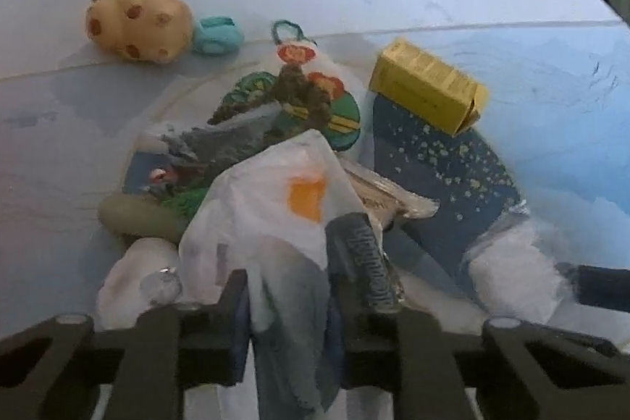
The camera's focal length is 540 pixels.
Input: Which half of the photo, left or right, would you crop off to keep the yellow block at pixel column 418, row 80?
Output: left
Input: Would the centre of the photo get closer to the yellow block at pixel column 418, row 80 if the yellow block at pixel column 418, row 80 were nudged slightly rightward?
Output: no
